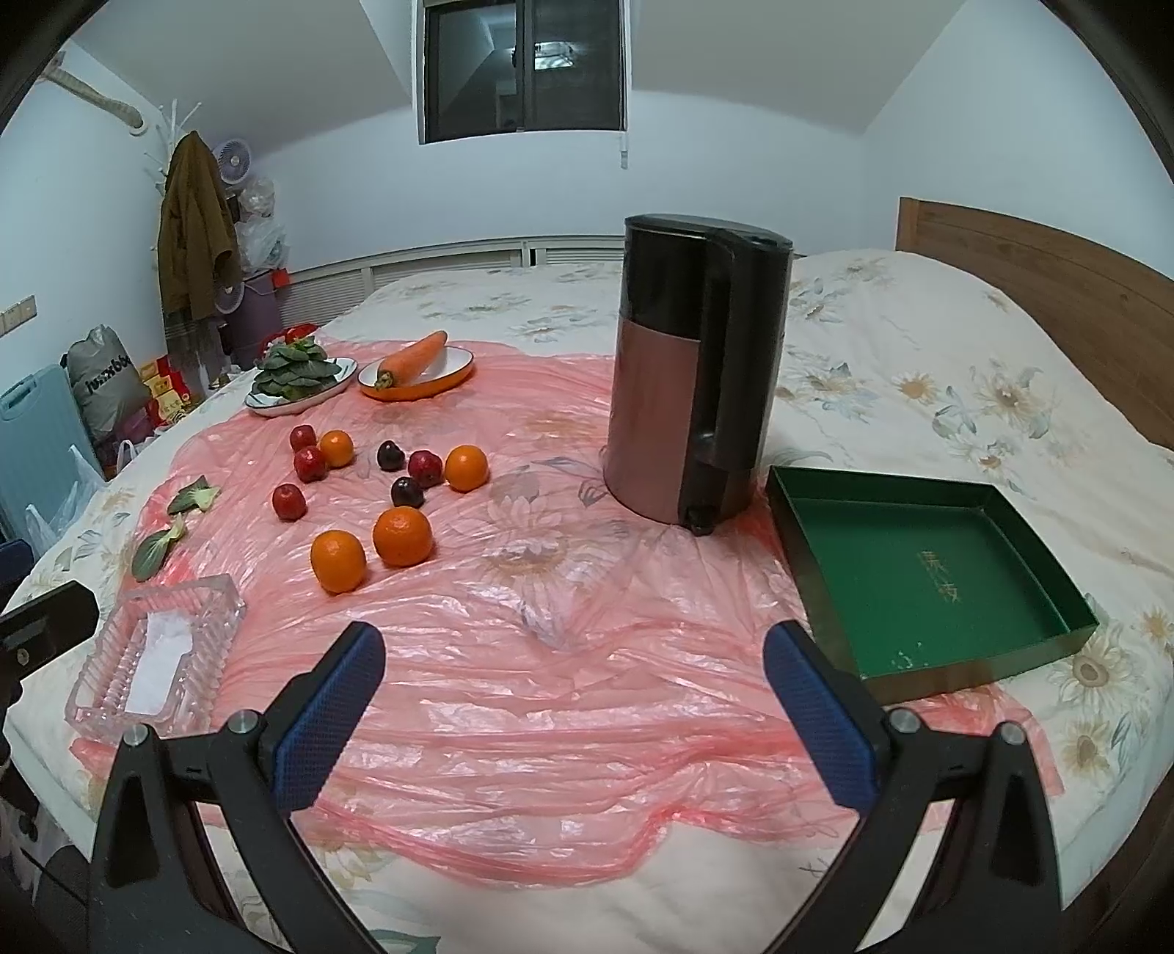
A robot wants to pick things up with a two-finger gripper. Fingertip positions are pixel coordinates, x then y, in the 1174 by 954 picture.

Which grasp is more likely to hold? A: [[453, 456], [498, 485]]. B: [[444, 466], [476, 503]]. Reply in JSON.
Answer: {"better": "A", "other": "slips"}

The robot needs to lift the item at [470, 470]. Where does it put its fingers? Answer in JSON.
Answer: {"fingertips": [[434, 478], [499, 467]]}

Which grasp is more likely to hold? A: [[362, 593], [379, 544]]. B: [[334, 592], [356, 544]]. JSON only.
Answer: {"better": "B", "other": "slips"}

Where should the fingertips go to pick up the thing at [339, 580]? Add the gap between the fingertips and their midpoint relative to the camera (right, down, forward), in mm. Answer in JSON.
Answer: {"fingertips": [[297, 573], [386, 566]], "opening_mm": 73, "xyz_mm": [-166, 55, 284]}

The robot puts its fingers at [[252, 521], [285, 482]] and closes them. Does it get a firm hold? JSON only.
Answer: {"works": false, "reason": "misses"}

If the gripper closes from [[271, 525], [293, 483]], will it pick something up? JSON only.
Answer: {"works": true}

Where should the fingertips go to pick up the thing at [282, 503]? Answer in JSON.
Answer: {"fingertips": [[271, 523], [303, 482]]}

